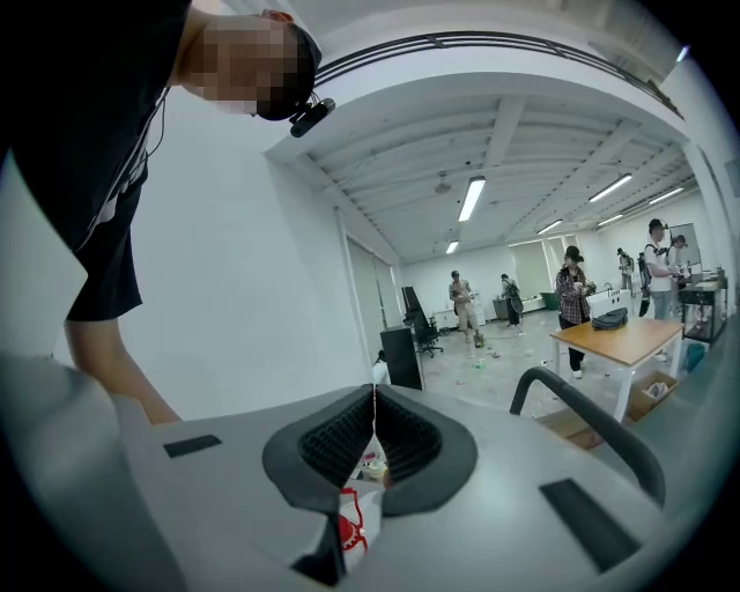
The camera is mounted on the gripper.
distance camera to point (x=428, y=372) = 296.5 centimetres
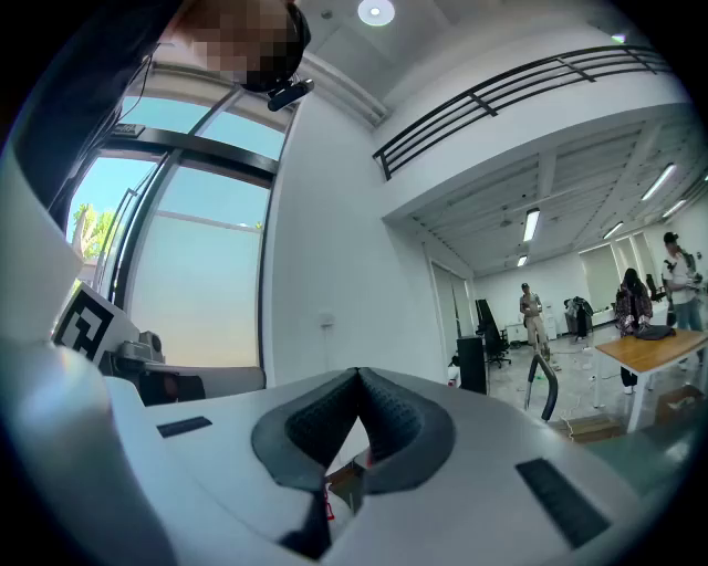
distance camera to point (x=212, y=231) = 95.9 centimetres
